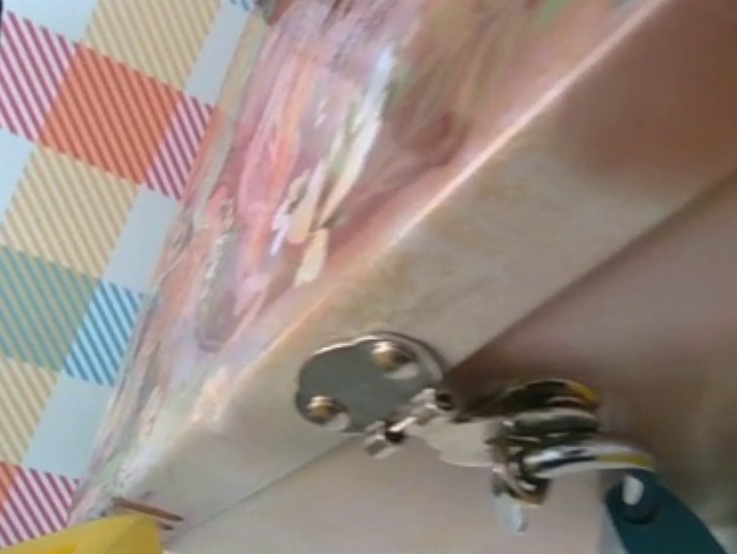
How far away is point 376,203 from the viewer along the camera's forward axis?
7.7 centimetres

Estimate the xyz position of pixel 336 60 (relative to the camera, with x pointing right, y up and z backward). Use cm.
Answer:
(-0.5, 3.3, -11.9)

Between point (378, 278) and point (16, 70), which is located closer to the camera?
point (378, 278)

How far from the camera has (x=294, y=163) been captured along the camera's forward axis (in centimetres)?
11.7

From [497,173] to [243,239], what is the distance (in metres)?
0.076

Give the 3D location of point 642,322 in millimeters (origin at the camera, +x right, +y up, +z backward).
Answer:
(27, -5, -76)

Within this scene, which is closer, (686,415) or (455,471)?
(686,415)

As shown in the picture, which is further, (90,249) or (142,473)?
(90,249)

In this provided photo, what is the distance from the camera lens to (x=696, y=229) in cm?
6.3

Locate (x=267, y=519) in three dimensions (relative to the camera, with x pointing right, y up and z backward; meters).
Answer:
(-0.017, -0.043, -0.140)

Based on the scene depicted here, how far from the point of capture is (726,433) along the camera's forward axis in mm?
95

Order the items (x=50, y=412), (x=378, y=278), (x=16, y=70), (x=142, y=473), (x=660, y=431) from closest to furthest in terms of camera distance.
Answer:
(x=378, y=278)
(x=660, y=431)
(x=142, y=473)
(x=16, y=70)
(x=50, y=412)

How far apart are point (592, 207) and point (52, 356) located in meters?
0.698

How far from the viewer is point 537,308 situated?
0.247 ft

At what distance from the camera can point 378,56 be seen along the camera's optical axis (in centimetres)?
9.8

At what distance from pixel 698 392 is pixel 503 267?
34mm

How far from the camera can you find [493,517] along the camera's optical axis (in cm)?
13.2

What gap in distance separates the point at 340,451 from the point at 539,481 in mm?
31

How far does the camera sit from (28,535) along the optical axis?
718 mm

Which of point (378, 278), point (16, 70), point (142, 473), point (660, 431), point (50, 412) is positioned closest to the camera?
point (378, 278)

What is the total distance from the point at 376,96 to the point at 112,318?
0.653 m

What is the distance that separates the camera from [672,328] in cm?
7.6

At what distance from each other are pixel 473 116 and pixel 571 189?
11mm
